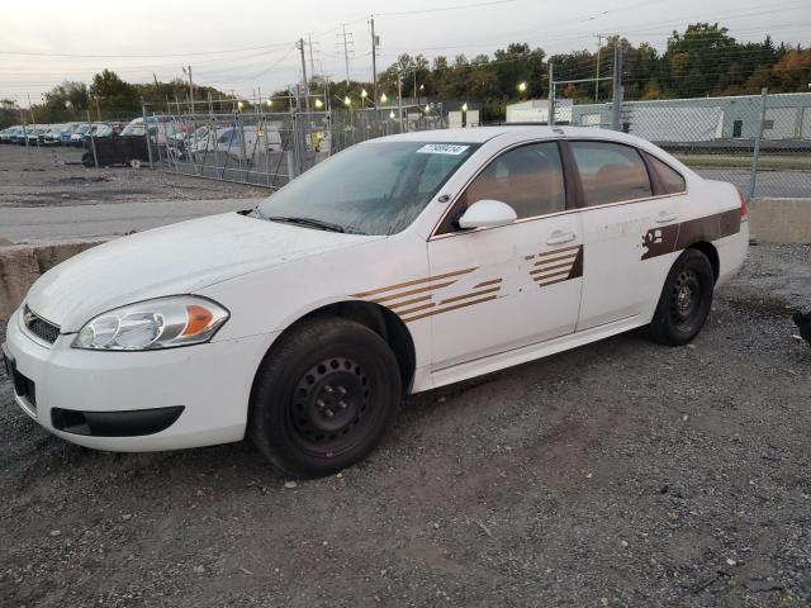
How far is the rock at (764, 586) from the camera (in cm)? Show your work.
Endpoints: (744, 585), (782, 585)
Actual size ~ 13.9 cm
Apparent size = 782 - 744 = 38 px
Focal length ~ 680 px
Distance from the camera = focal length * actual size / apparent size = 680 * 13.9 / 38 = 248.7 cm
